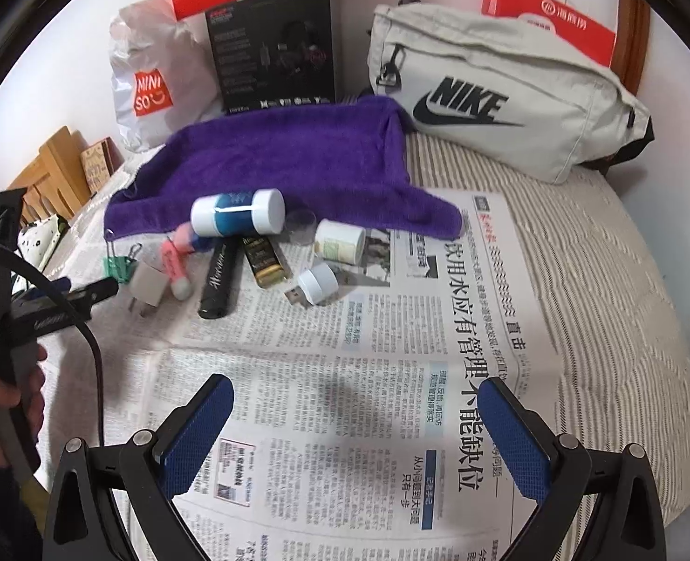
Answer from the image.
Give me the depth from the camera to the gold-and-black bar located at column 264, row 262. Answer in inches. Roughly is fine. Roughly 8in from the viewpoint.
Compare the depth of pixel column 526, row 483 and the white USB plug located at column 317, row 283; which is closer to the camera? Pixel column 526, row 483 sits closer.
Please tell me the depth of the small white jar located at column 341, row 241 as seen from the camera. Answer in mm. Depth: 201mm.
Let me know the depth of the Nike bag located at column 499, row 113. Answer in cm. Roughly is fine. Roughly 26cm.
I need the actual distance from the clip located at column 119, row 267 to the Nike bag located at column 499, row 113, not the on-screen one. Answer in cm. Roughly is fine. Around 45cm, point to point.
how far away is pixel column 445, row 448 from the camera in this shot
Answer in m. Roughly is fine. Roughly 0.13m.
